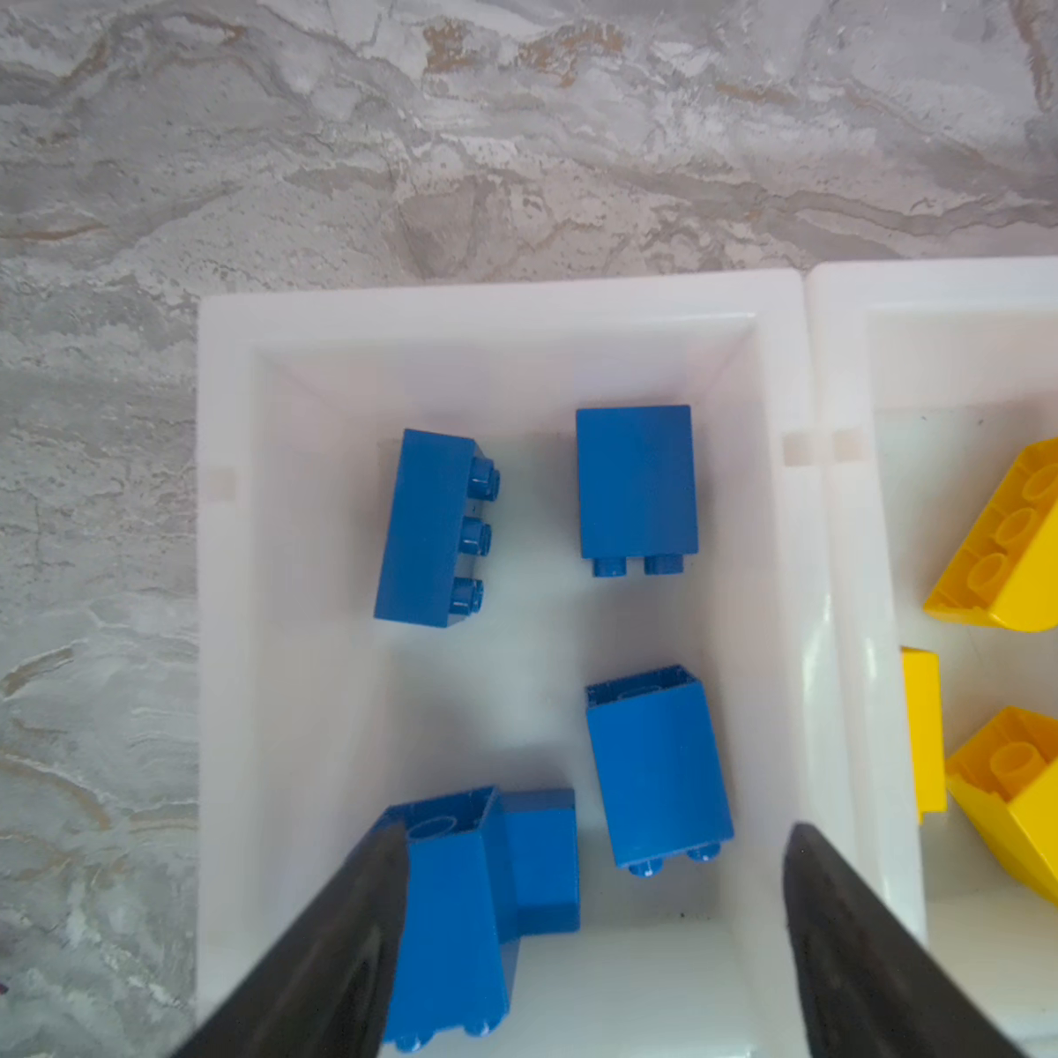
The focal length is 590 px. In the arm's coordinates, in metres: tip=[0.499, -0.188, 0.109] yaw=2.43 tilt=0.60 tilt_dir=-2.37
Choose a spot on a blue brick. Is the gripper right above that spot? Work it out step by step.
Blue brick: pixel (645, 714)
Spot straight below the gripper: (579, 733)
Error right in the picture ≈ 0.016 m
Error up in the picture ≈ 0.011 m
Picture right, in the arm's axes = (cos(yaw), sin(yaw)) = (cos(2.43), sin(2.43)) = (-0.757, 0.653)
Picture up, in the arm's axes = (-sin(yaw), cos(yaw)) = (-0.653, -0.757)
Move = error right × picture right + error up × picture up = 0.016 × (-0.757, 0.653) + 0.011 × (-0.653, -0.757) = (-0.019, 0.002) m
Goal = tip + move = (0.499, -0.188) + (-0.019, 0.002) = (0.480, -0.186) m
Length of the move = √((-0.019)² + 0.002²) = 0.019 m
Lined up (within 0.02 m)? 0.019 < 0.02, so yes
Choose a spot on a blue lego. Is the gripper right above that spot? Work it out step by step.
Blue lego: pixel (634, 443)
Spot straight below the gripper: (579, 733)
Error right in the picture ≈ 0.014 m
Error up in the picture ≈ 0.078 m
Picture right, in the arm's axes = (cos(yaw), sin(yaw)) = (cos(2.43), sin(2.43)) = (-0.757, 0.653)
Picture up, in the arm's axes = (-sin(yaw), cos(yaw)) = (-0.653, -0.757)
Move = error right × picture right + error up × picture up = 0.014 × (-0.757, 0.653) + 0.078 × (-0.653, -0.757) = (-0.062, -0.050) m
Goal = tip + move = (0.499, -0.188) + (-0.062, -0.050) = (0.437, -0.238) m
Length of the move = √((-0.062)² + (-0.050)²) = 0.080 m
Lined up (within 0.02 m)? 0.080 ≥ 0.02, so no
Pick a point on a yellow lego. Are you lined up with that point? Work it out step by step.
Yellow lego: pixel (1017, 582)
Spot straight below the gripper: (579, 733)
Error right in the picture ≈ 0.119 m
Error up in the picture ≈ 0.043 m
Picture right, in the arm's axes = (cos(yaw), sin(yaw)) = (cos(2.43), sin(2.43)) = (-0.757, 0.653)
Picture up, in the arm's axes = (-sin(yaw), cos(yaw)) = (-0.653, -0.757)
Move = error right × picture right + error up × picture up = 0.119 × (-0.757, 0.653) + 0.043 × (-0.653, -0.757) = (-0.118, 0.045) m
Goal = tip + move = (0.499, -0.188) + (-0.118, 0.045) = (0.381, -0.143) m
Length of the move = √((-0.118)² + 0.045²) = 0.126 m
Lined up (within 0.02 m)? 0.126 ≥ 0.02, so no
